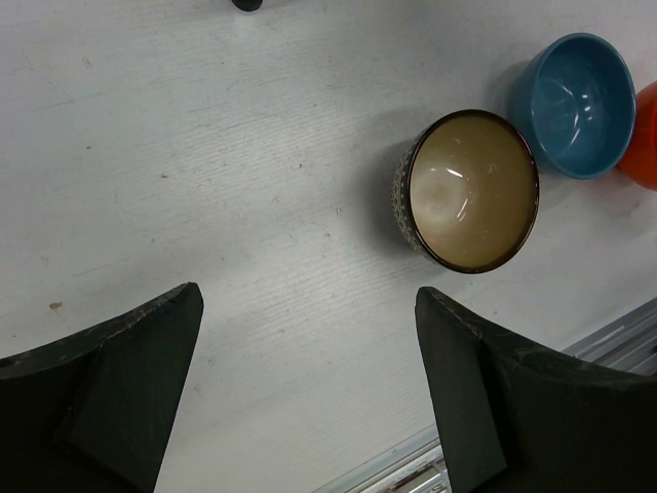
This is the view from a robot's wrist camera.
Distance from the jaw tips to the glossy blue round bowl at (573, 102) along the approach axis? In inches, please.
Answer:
10 in
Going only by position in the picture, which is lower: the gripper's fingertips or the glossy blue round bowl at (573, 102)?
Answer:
the gripper's fingertips
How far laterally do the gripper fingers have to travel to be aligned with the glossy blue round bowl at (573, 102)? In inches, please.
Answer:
right by 9 in
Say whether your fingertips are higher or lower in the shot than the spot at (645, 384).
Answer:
higher
